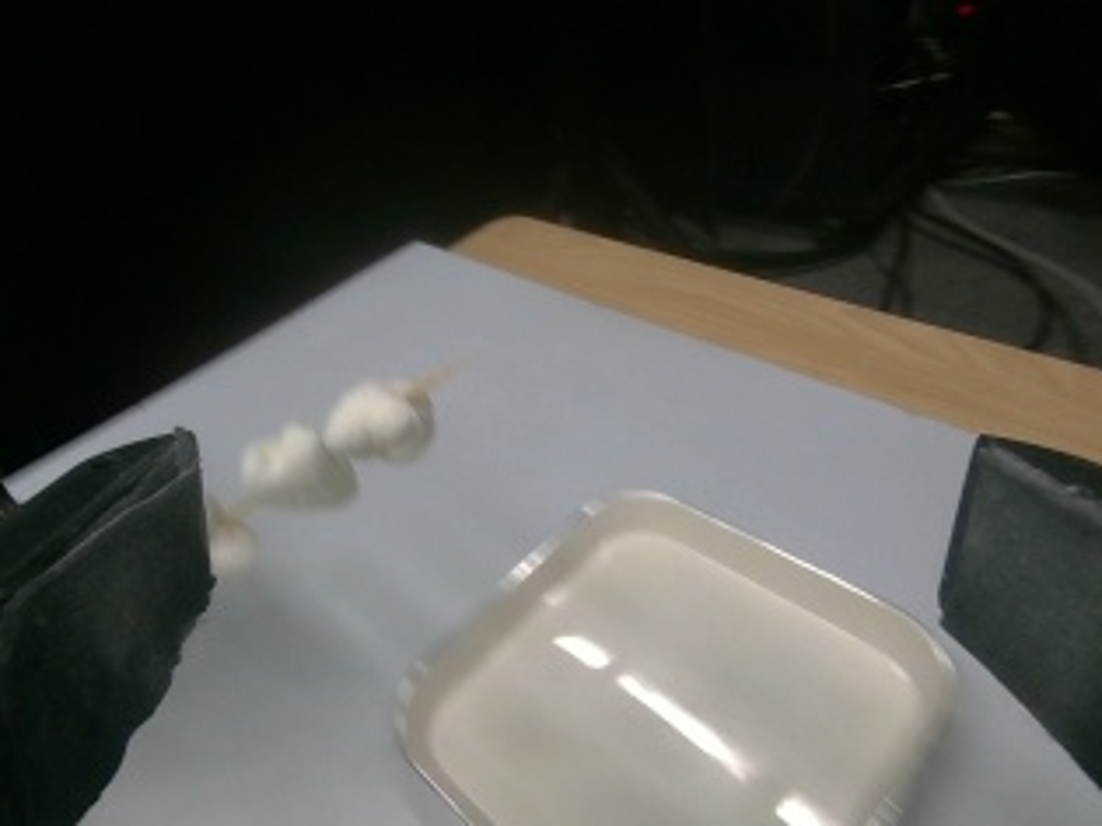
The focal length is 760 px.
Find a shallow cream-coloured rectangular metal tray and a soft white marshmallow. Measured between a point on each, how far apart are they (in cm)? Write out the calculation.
Shallow cream-coloured rectangular metal tray: at (680, 691), depth ≈ 27.6 cm
Soft white marshmallow: at (299, 474), depth ≈ 18.3 cm
Difference across the image ≈ 14.3 cm
Depth difference = 27.6 - 18.3 = 9.3 cm
Distance = sqrt(difference across the image^2 + depth difference^2) = sqrt(14.3^2 + 9.3^2) = 17.1 cm
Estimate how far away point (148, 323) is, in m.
1.028
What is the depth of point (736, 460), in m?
0.360
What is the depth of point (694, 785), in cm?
25.0
